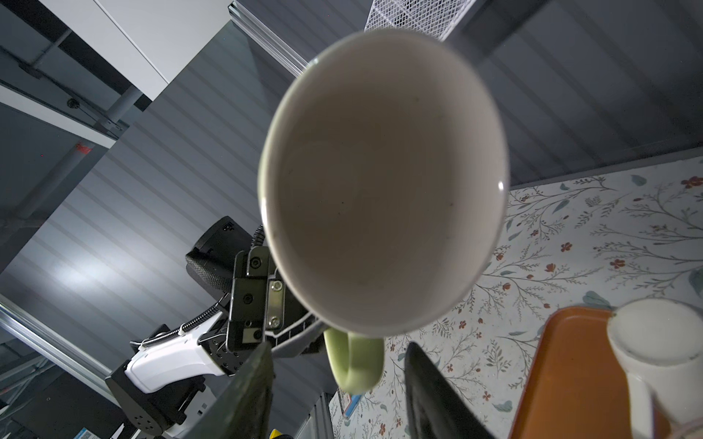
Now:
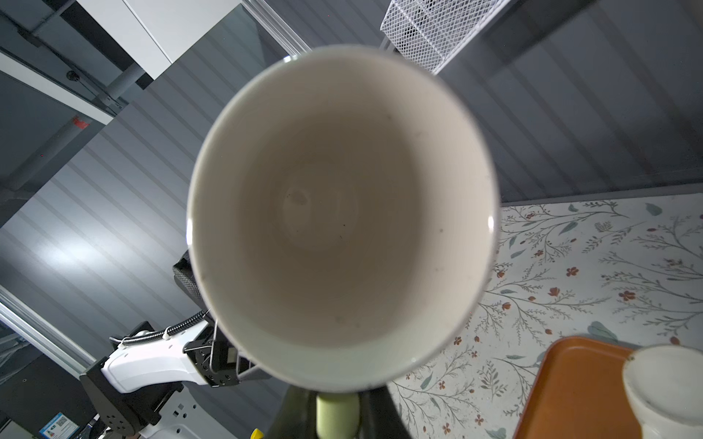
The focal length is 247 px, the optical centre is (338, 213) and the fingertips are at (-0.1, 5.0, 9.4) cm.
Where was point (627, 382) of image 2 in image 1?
[611, 336]
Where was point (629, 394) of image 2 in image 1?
[613, 347]
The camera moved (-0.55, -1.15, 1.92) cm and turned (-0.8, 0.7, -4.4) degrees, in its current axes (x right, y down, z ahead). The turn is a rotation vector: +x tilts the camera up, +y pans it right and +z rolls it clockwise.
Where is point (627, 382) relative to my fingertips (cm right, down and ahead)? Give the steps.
Same point in image 1: (611, 336)
Lens distortion: small
Without the rotation = (611, 336) rotated by (0.8, -0.7, 4.4) degrees = (593, 350)
Shift in x = 593 - 627 = -34 px
Pixels from centre = 593 - 338 = 255 px
Depth = (focal length * move right - pixels from centre * move ahead) / shift = (247 * (-0.55) - 255 * 1.92) / (-34) = (-135.85 - 489.6) / (-34) = -625.45 / (-34) = 18.4 cm
Right of the camera ≈ 21.6 cm
Down from the camera ≈ 11.7 cm
Offset = (right, down, depth) - fingertips = (21.6, 11.7, 18.4) - (-0.1, 5.0, 9.4) = (21.7, 6.7, 9.0) cm
If I closed now, would that point be between the fingertips? no
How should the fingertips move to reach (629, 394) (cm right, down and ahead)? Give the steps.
Same point in image 1: (613, 347)
Lens distortion: small
Without the rotation = (613, 347) rotated by (0.8, -0.7, 4.4) degrees = (594, 361)
Shift in x = 594 - 629 = -35 px
Pixels from centre = 594 - 338 = 256 px
Depth = (focal length * move right - pixels from centre * move ahead) / shift = (247 * (-0.55) - 256 * 1.92) / (-35) = (-135.85 - 491.52) / (-35) = -627.37 / (-35) = 17.9 cm
Right of the camera ≈ 21.1 cm
Down from the camera ≈ 12.3 cm
Offset = (right, down, depth) - fingertips = (21.1, 12.3, 17.9) - (-0.1, 5.0, 9.4) = (21.2, 7.3, 8.5) cm
If I closed now, would that point be between the fingertips? no
